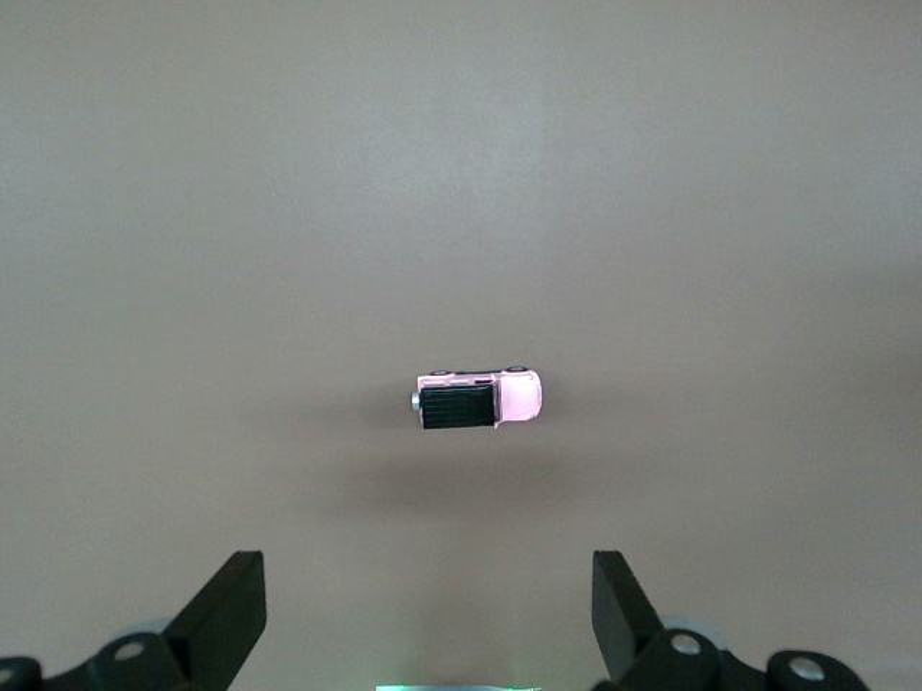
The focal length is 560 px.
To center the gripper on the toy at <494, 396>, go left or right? Right.
